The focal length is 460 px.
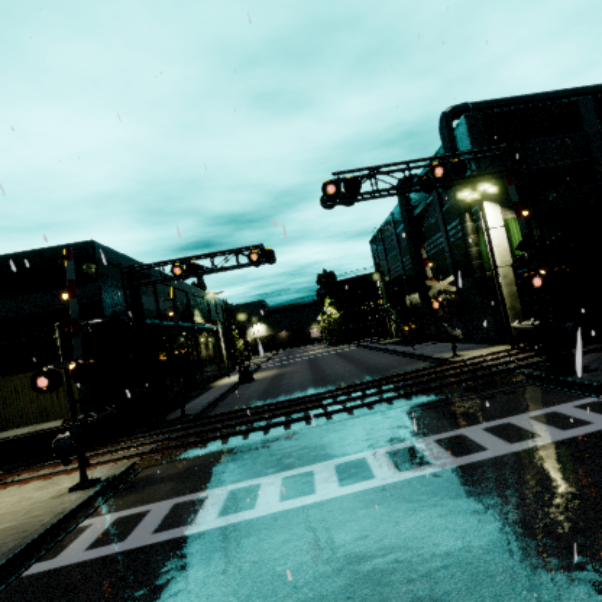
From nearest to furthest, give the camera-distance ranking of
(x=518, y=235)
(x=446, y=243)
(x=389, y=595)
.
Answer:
(x=389, y=595) → (x=518, y=235) → (x=446, y=243)

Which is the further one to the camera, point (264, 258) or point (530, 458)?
point (264, 258)

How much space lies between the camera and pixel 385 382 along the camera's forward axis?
22953mm

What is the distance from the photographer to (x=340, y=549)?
25.2 ft

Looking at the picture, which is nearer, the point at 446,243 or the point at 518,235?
the point at 518,235

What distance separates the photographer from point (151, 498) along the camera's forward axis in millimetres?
13441

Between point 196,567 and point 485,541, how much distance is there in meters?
4.96

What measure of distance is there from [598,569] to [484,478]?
3.68 meters

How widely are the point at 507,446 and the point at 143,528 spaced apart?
8617 mm

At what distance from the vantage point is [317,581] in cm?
689

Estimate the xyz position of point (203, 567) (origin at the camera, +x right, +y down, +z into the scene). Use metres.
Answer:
(-1.61, 4.61, 8.31)

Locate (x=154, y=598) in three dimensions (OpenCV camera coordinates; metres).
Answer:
(-2.24, 4.68, 7.69)

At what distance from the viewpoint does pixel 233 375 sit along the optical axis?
193 feet

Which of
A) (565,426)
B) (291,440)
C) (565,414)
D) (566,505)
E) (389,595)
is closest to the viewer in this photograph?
(389,595)

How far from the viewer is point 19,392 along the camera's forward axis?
22.8 metres

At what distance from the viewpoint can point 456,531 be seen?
7236 mm

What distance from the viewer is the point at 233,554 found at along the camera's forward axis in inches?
335

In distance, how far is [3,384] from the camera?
22818 mm

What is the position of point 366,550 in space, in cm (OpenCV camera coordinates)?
(111, 401, 740)

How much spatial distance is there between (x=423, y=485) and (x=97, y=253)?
79.7ft

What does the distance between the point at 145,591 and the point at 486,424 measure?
9286mm

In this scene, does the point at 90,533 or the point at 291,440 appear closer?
the point at 90,533

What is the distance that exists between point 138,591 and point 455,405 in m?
11.5
